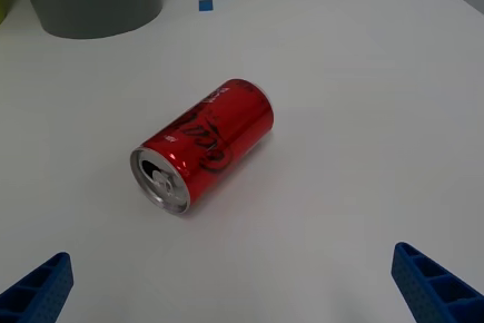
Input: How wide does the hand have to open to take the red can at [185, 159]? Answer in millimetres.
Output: about 49 millimetres
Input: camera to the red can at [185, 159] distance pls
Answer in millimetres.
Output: about 273 millimetres
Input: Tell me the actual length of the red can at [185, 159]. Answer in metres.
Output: about 0.111 metres
